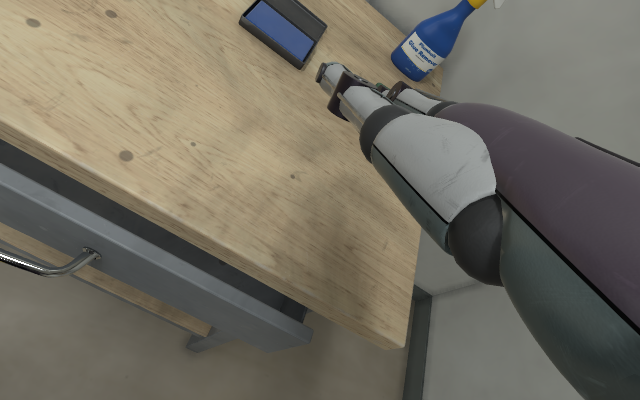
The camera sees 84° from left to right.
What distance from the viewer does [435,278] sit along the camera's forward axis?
152.6 centimetres

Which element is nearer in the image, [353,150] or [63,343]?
[353,150]

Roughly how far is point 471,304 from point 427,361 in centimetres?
29.6

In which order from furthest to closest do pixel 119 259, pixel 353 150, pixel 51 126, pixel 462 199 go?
pixel 353 150, pixel 119 259, pixel 51 126, pixel 462 199

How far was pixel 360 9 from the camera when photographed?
2.391 ft

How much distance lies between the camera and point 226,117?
0.430 metres

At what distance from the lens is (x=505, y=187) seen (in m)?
0.077

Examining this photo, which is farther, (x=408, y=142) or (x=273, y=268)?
(x=273, y=268)

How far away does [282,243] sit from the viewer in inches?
15.63

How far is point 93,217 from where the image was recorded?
0.347m

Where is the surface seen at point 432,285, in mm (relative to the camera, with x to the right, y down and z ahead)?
(499, 379, 1576)

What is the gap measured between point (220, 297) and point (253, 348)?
93.8cm

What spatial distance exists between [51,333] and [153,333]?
0.832 ft

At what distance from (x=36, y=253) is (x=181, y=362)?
0.516 m

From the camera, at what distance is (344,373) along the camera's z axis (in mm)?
1355

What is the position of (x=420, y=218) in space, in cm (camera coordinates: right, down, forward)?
(2.7, 0.5, 9.5)

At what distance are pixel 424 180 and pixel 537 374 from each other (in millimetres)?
1278

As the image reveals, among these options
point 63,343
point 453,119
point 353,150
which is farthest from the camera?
point 63,343

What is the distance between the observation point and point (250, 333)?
447mm

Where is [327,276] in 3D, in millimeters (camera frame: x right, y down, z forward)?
(9, 88, 410)

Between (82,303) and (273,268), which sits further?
(82,303)

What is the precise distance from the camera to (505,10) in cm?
71.4

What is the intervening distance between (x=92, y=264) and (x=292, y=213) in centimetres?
24.4
